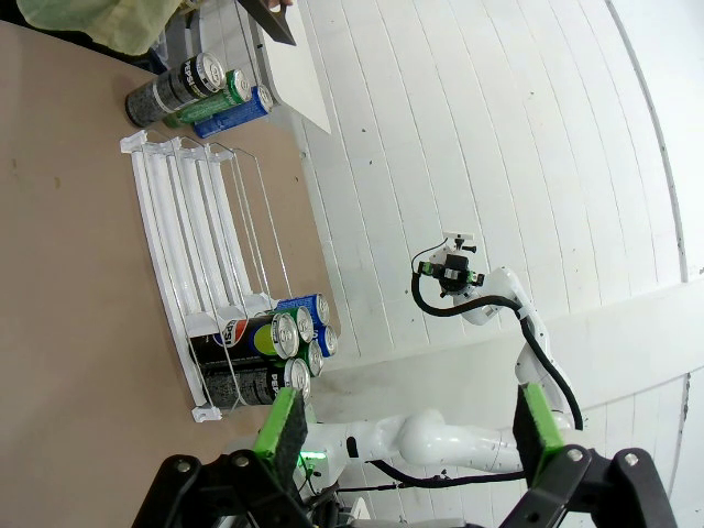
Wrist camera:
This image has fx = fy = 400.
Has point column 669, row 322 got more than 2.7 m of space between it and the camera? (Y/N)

N

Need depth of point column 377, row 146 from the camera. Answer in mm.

1935 mm

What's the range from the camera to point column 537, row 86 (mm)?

1701 mm

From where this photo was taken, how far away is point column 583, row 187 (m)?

1.759 m

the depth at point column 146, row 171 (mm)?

459 mm

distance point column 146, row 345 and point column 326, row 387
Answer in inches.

72.3 in

